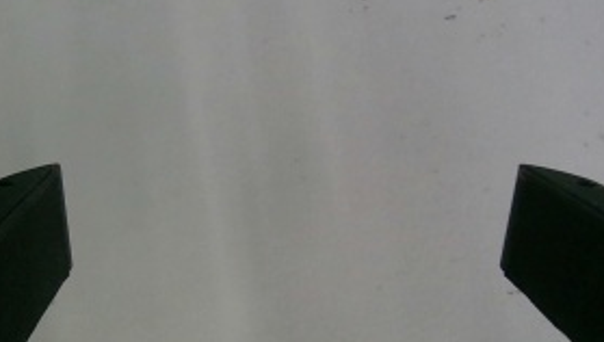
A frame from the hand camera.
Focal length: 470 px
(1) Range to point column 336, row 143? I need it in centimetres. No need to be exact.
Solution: around 22cm
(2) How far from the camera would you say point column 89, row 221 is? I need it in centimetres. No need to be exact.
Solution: around 21cm
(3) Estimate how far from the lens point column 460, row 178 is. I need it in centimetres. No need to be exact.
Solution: around 22cm
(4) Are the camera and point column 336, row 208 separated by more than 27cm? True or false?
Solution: false
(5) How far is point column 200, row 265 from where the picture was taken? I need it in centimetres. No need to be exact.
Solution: around 21cm
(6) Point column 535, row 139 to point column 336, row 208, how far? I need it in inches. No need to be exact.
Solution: around 4in
